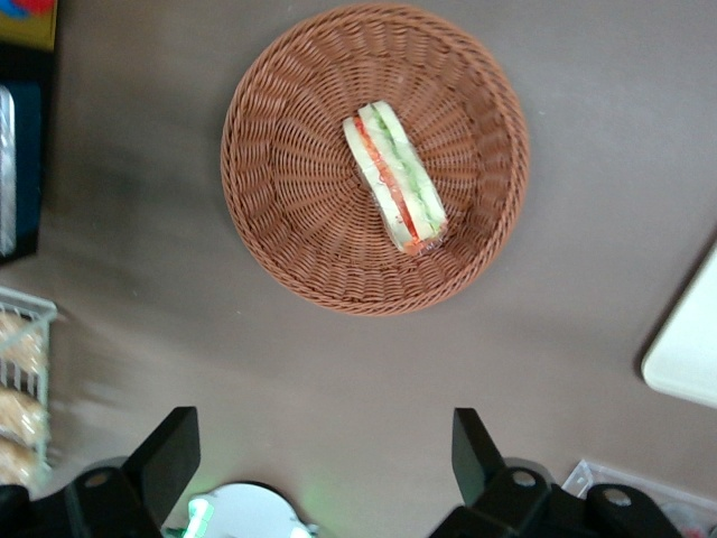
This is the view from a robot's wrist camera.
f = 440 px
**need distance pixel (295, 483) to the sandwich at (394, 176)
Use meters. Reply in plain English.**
The real-world distance between pixel (295, 483) and the sandwich at (394, 176) is approximately 0.501 meters.

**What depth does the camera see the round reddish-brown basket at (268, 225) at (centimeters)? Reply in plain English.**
The camera sees the round reddish-brown basket at (268, 225) at a depth of 46.9 centimeters.

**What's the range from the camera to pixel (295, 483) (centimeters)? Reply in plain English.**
The range from the camera to pixel (295, 483) is 65.1 centimeters.

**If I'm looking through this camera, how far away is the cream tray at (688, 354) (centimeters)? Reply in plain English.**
Seen from the camera, the cream tray at (688, 354) lies at a depth of 51.4 centimeters.

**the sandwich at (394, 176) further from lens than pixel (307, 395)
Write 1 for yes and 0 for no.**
0

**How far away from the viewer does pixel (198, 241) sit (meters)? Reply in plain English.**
From where the picture was taken, pixel (198, 241) is about 0.517 meters away.

